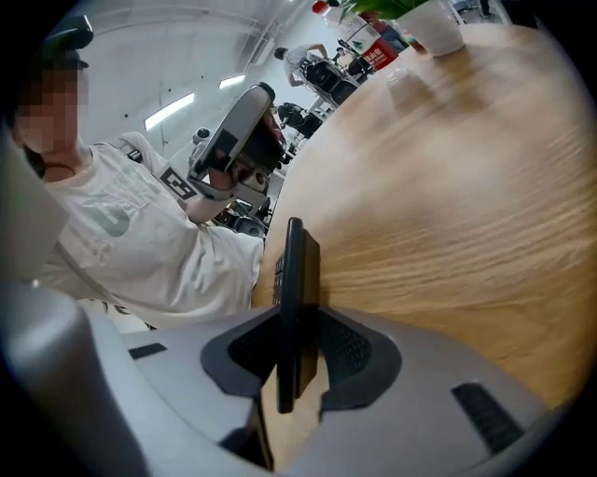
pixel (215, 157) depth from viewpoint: 13.7 cm.
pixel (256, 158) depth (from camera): 17.6 cm.
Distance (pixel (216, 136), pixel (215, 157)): 2.7 cm.
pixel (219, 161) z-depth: 14.2 cm.
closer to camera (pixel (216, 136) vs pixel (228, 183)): Pixel (216, 136).
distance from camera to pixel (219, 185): 16.6 cm.
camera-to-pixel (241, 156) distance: 16.0 cm.
